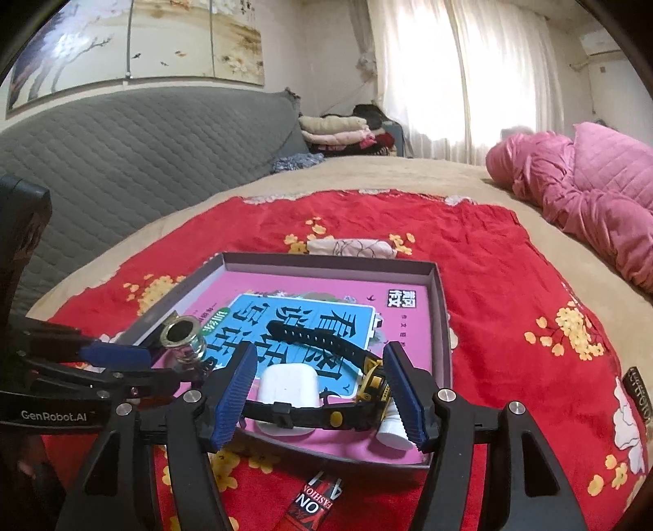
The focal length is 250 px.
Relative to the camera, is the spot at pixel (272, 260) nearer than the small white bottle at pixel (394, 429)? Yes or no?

no

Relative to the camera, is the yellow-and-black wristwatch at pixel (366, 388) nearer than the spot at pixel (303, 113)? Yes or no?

yes

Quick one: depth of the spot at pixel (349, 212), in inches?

19.8 inches

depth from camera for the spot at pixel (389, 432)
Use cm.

12.1 centimetres

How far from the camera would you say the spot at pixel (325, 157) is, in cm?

175.7 centimetres

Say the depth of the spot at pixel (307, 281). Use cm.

32.1 centimetres

